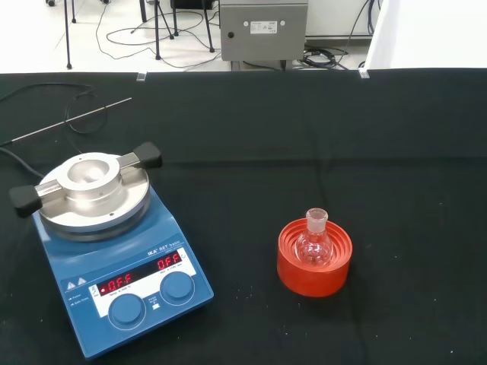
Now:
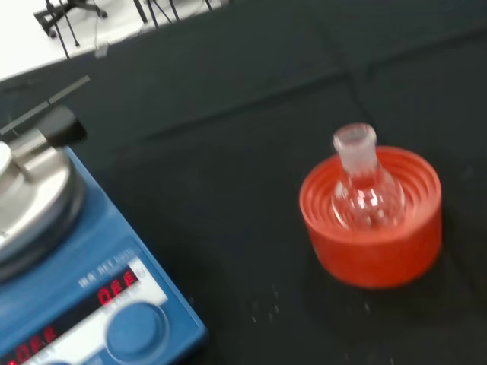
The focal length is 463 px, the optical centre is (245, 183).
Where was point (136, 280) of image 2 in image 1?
[180, 260]
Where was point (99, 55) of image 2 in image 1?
[139, 79]
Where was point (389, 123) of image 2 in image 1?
[334, 203]
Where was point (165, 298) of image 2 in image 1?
[195, 273]
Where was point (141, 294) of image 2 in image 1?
[182, 268]
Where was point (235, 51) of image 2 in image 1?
[246, 116]
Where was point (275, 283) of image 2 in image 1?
[251, 280]
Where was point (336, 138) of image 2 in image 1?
[308, 212]
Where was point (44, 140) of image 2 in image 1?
[138, 161]
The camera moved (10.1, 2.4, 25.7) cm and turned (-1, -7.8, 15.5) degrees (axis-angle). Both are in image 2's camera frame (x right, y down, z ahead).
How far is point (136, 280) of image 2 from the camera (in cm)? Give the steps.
Same point in image 1: (180, 260)
Lens distortion: small
Corrected for the turn = (180, 260) rotated by (1, 7.8, -15.5) degrees = (264, 257)
Parallax in x = 264 − 136 = 128 px
Pixels from centre = 264 − 245 = 19 px
Depth = (focal length × move right − pixels from centre × move ahead) ÷ parallax = (463 × 10.1 − 19 × 25.7) ÷ 128 = (4676.3 − 488.3) ÷ 128 = 4188 ÷ 128 = 32.7 cm
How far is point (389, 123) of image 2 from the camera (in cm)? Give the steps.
Same point in image 1: (334, 203)
Lens distortion: small
Corrected for the turn = (334, 203) rotated by (1, 7.8, -15.5) degrees = (402, 161)
Parallax in y = 161 − 123 = 38 px
Pixels from centre = 161 − 183 = -22 px
Depth = (focal length × move down − pixels from centre × move ahead) ÷ parallax = (463 × 2.4 − (-22) × 25.7) ÷ 38 = (1111.2 − (-565.4)) ÷ 38 = 1676.6 ÷ 38 = 44.1 cm
